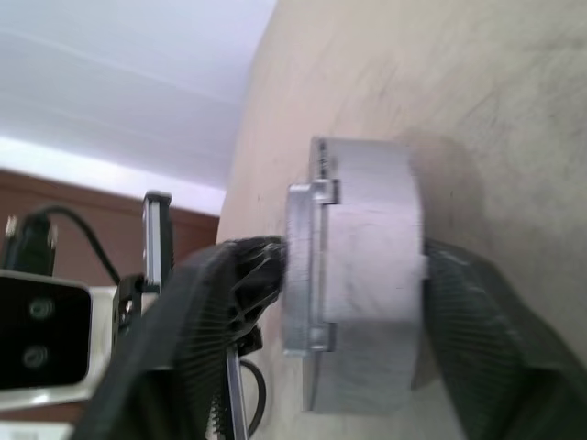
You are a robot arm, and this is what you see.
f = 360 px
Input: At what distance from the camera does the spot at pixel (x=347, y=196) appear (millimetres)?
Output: About 93 millimetres.
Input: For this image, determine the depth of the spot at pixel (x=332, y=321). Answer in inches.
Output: About 3.4 inches.
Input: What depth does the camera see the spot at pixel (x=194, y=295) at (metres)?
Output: About 0.070 metres.
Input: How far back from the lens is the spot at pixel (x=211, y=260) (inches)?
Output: About 3.2 inches.
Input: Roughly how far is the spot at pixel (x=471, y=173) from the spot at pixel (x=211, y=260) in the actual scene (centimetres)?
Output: About 8.1 centimetres.
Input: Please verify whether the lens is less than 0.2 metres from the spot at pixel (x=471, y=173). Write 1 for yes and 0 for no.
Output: 1
